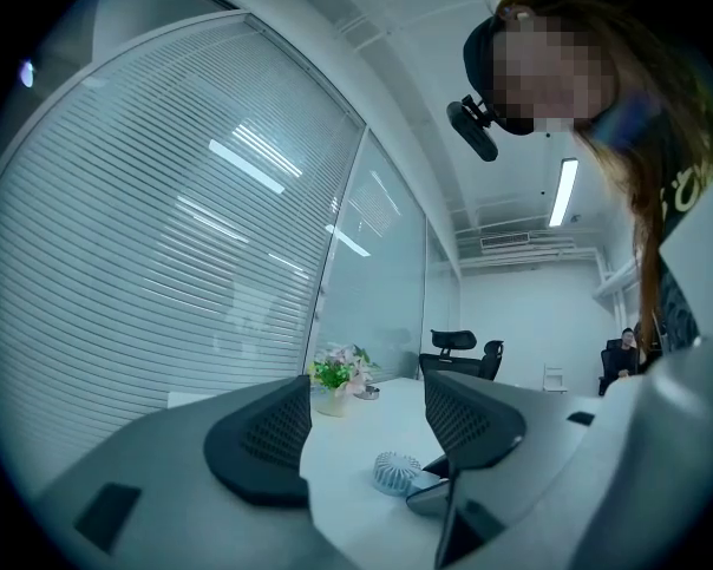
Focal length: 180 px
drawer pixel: no drawer visible
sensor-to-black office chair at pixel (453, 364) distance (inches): 40.7
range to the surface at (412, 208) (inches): 58.5
